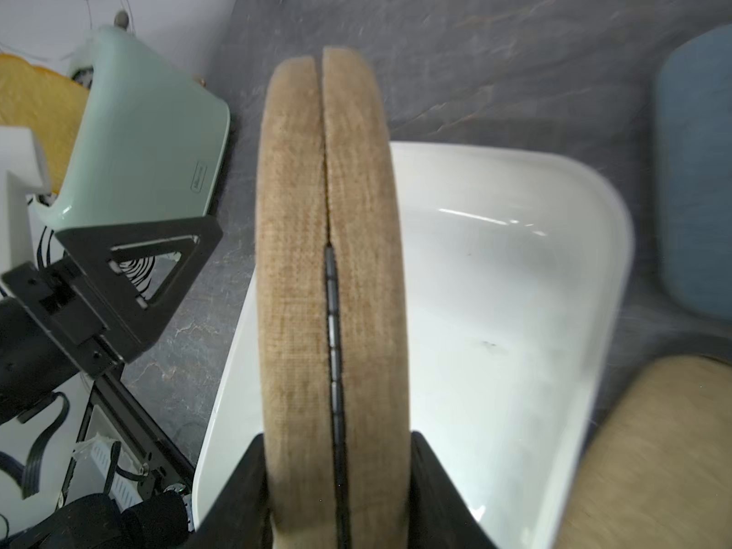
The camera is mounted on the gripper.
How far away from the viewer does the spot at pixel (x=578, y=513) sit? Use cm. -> 19.0 cm or so.
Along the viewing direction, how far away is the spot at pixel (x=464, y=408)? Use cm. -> Close to 24.9 cm.
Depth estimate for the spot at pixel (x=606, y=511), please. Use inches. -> Estimated at 7.2 in.
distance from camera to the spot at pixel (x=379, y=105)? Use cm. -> About 7.5 cm.
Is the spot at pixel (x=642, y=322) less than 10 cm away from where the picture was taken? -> no
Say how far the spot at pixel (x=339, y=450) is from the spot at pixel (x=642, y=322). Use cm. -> Somewhere around 23.3 cm.
